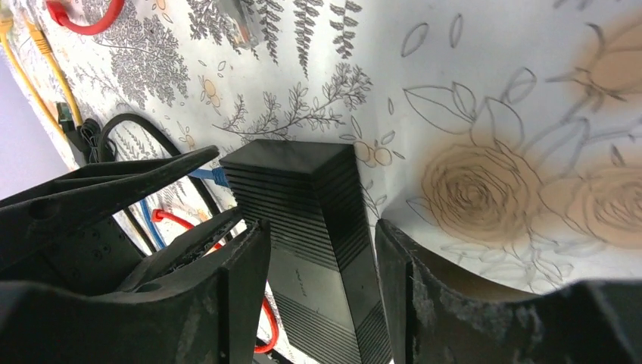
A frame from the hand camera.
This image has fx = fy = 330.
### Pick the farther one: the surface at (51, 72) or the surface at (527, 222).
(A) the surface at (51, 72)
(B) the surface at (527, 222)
A

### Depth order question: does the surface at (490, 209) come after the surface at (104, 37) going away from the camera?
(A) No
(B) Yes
A

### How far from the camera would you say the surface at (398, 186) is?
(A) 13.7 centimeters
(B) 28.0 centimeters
A

